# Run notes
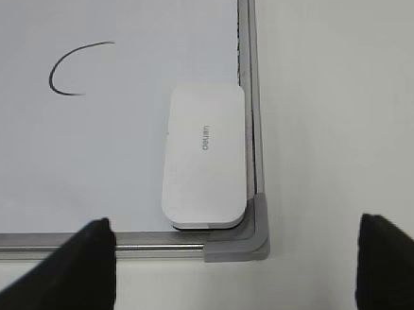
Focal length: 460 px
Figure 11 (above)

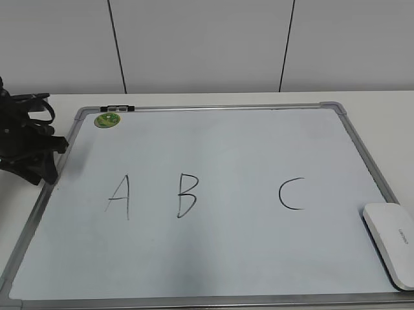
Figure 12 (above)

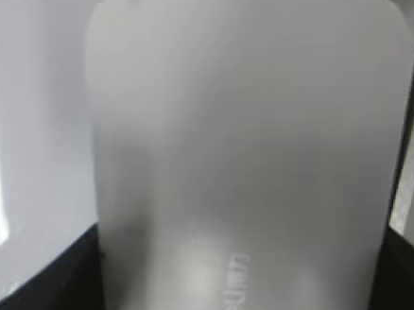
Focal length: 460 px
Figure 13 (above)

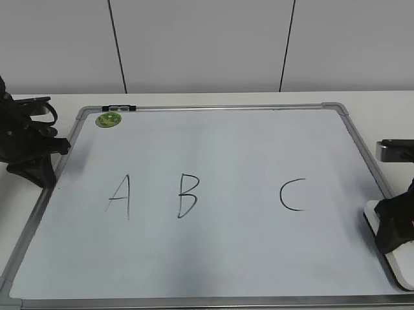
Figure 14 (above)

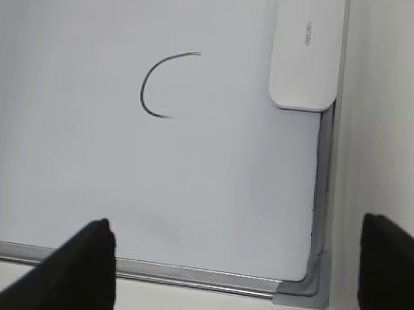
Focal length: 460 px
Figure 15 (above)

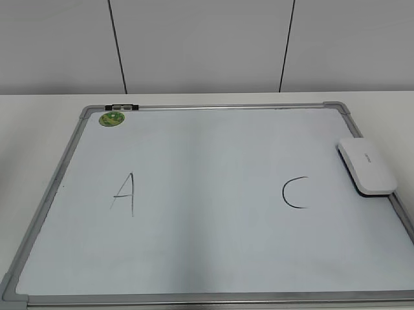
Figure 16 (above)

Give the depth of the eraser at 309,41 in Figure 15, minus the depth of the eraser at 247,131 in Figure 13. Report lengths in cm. 34.7 centimetres
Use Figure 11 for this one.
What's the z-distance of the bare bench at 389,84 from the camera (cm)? 40.8 centimetres
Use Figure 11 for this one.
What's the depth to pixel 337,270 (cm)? 31.8 centimetres
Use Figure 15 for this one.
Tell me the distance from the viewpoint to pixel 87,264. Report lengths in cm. 10.1 centimetres
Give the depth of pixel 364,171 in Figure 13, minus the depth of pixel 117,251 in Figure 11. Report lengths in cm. -24.0 centimetres
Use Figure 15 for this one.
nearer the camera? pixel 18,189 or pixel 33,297 pixel 33,297
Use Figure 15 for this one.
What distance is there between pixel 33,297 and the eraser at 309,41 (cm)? 39.7 centimetres
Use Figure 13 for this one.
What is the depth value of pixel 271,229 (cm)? 9.3 centimetres
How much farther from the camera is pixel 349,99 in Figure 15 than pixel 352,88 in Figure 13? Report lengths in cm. 33.9 centimetres
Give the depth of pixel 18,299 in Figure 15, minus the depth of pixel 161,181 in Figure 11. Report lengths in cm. -27.8 centimetres
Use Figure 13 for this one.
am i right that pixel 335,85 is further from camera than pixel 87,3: no
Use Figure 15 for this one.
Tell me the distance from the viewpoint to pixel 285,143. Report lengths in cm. 42.1 centimetres
